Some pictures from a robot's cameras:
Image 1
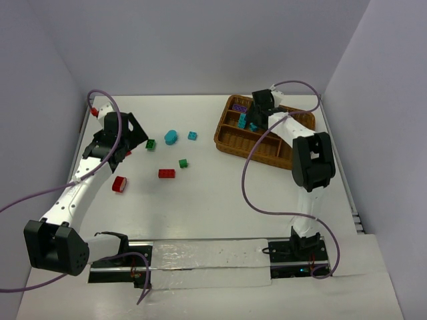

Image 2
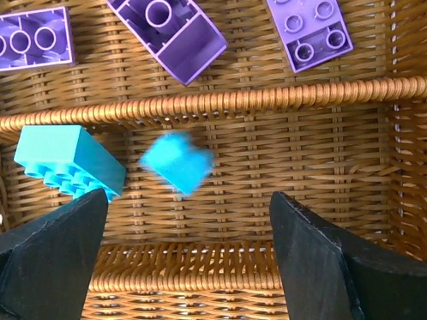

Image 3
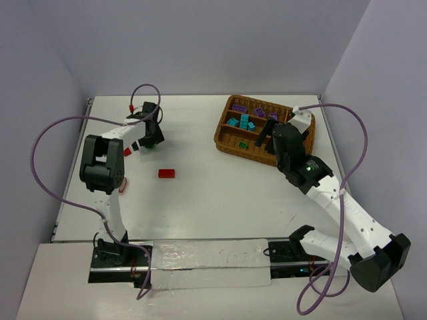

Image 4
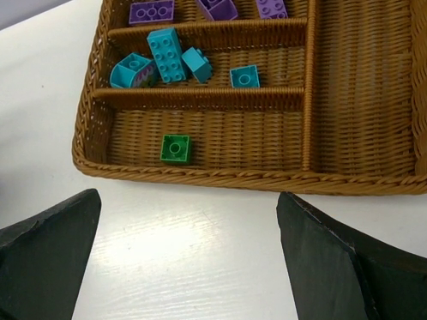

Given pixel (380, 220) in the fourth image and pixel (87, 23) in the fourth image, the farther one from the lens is pixel (87, 23) in the fourth image.
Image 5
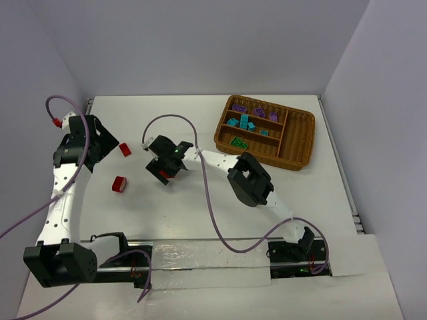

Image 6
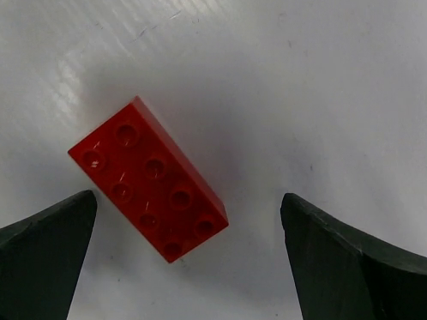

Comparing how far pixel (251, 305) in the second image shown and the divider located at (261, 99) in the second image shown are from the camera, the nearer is the divider located at (261, 99) in the second image shown.
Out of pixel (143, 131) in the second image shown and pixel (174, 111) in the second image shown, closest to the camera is pixel (174, 111) in the second image shown.
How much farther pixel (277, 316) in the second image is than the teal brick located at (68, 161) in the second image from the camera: 2.3 in.
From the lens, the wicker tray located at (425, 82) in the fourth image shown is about 13.6 in away.
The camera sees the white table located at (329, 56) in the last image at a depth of 5.4 in.
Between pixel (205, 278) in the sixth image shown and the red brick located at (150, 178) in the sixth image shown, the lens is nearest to the red brick located at (150, 178) in the sixth image shown.
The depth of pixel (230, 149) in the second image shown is 8.1 in.
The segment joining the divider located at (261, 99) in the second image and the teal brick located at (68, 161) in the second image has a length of 3.7 in.
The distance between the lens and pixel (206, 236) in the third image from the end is 15.3 in.
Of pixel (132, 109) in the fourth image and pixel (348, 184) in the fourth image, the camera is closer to pixel (348, 184) in the fourth image.
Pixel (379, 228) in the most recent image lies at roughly 6.6 in from the camera.
